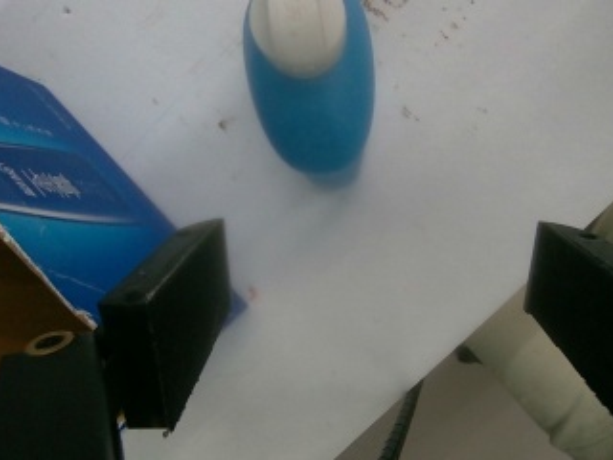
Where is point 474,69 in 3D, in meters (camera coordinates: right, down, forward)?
(0.129, -0.123, 0.309)

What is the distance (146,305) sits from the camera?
0.233 feet

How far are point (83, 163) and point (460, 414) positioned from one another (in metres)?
1.057

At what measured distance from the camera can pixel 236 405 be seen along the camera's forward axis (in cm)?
34.7

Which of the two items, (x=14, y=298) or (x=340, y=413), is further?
(x=340, y=413)

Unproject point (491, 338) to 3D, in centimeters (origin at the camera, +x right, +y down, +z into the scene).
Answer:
(19.9, 11.6, 43.2)

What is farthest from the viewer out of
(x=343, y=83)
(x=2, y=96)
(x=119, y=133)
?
(x=119, y=133)

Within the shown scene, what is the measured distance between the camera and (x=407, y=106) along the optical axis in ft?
1.041

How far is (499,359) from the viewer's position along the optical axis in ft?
1.435

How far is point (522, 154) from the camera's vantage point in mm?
308

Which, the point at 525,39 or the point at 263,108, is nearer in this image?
the point at 263,108

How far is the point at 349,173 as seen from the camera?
12.81 inches

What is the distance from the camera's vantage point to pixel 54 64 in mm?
348

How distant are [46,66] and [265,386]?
1.029 ft

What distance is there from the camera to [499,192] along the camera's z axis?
312 millimetres

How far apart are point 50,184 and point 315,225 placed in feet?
0.576

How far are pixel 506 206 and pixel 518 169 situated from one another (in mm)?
29

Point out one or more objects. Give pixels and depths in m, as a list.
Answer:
- bottle (309, 87): 0.152 m
- carton (29, 192): 0.217 m
